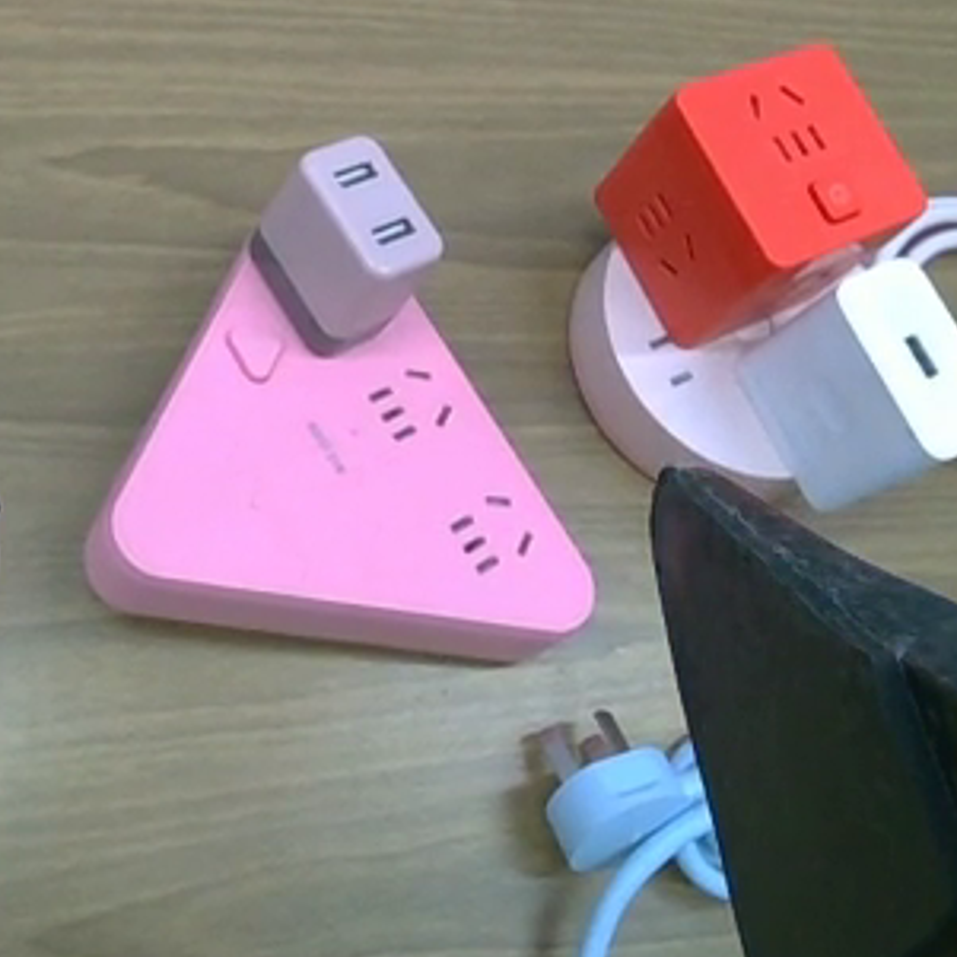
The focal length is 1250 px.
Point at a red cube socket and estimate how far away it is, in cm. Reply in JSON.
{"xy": [767, 170], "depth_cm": 33.7}
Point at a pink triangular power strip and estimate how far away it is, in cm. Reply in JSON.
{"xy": [344, 497], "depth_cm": 32.4}
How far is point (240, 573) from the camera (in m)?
0.304
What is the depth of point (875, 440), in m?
0.335
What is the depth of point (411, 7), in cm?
44.1
